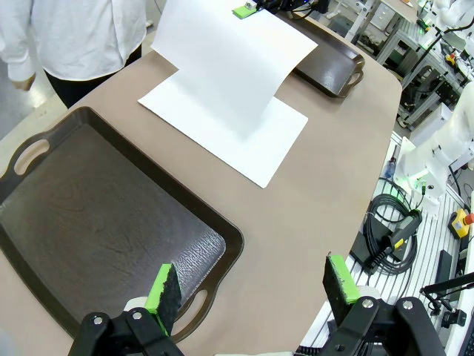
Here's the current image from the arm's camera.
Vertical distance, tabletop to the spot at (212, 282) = 1.6 centimetres.
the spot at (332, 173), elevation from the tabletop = 0.0 centimetres.
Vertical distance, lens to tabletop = 40.9 centimetres.
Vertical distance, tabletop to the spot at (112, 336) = 30.0 centimetres.
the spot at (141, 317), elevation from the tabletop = 30.2 centimetres.
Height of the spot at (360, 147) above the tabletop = 0.0 centimetres.
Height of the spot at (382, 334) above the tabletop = 32.0 centimetres.
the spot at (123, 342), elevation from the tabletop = 29.6 centimetres.
